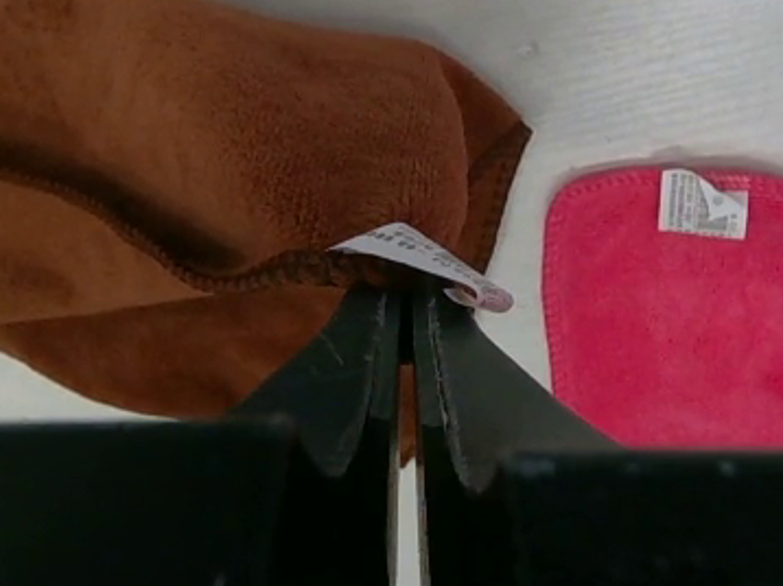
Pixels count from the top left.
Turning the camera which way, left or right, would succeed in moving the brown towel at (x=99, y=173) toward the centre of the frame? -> left
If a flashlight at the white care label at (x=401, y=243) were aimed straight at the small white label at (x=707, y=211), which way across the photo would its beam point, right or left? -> right
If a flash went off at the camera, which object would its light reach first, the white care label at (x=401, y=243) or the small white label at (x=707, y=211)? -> the white care label
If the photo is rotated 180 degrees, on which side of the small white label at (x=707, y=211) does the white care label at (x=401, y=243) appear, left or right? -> right
